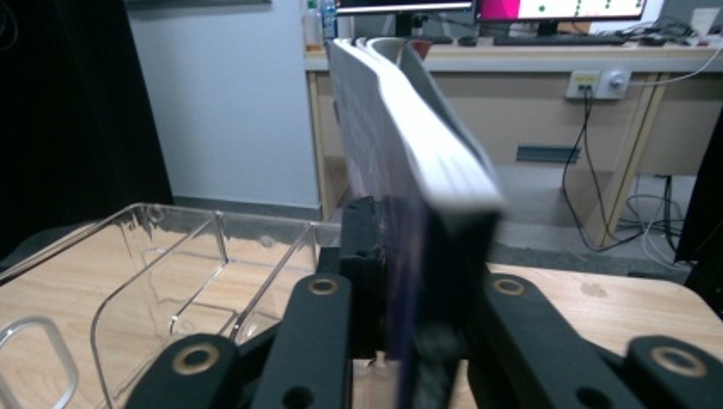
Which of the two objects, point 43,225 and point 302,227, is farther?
point 43,225

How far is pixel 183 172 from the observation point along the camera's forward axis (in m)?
1.775

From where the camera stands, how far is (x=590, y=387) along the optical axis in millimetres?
48

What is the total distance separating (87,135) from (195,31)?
55.9 cm

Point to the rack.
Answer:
(171, 273)

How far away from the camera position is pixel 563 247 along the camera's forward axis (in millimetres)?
1517

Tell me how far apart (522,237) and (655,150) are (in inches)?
22.13

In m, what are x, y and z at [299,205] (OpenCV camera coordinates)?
(-0.287, -0.001, 1.759)

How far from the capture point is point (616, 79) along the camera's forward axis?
3.919 feet

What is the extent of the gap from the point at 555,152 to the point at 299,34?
41.68 inches

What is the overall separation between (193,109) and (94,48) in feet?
1.343

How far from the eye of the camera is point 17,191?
1.320 metres

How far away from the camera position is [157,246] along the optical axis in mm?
309

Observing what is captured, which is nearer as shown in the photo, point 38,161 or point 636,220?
point 38,161

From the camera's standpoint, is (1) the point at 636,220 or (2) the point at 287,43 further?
(1) the point at 636,220

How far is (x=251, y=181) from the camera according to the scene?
1735mm

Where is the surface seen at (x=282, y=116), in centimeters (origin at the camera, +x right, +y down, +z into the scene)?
(-32.6, -37.3, 155.5)

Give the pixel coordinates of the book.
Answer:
(410,154)

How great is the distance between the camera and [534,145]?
1387mm
